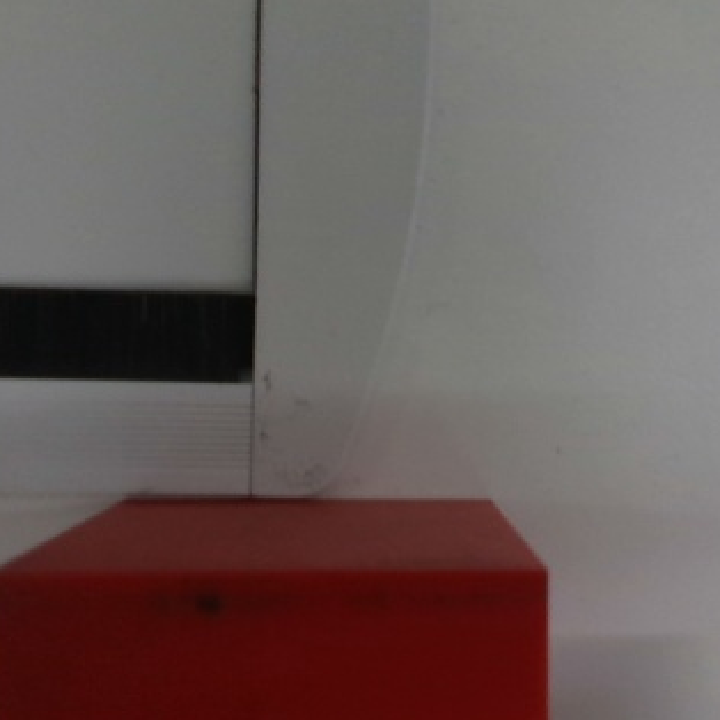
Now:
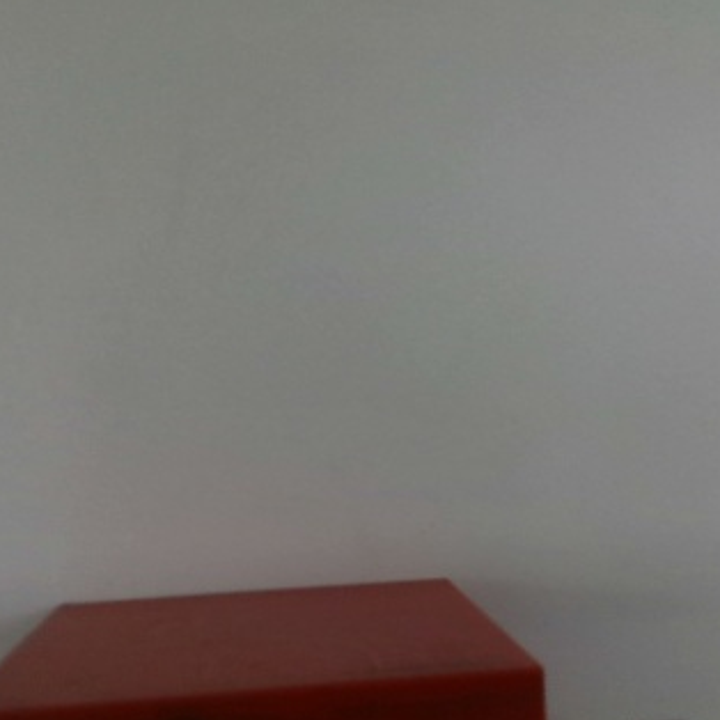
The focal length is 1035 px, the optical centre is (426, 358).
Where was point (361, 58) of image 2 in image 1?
out of view
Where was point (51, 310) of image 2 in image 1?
out of view
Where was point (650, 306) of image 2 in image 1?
out of view
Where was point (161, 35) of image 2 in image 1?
out of view
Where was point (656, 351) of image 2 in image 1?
out of view
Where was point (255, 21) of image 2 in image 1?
out of view
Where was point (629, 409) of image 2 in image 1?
out of view
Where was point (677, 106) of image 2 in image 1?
out of view
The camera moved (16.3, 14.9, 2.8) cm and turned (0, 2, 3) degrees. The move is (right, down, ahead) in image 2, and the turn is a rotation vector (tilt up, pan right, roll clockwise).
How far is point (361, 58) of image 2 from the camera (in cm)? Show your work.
In image 1: out of view, so can't triangulate
Estimated depth ~ 12.8 cm
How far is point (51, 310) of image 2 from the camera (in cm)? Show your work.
In image 1: out of view, so can't triangulate
Estimated depth ~ 13.4 cm
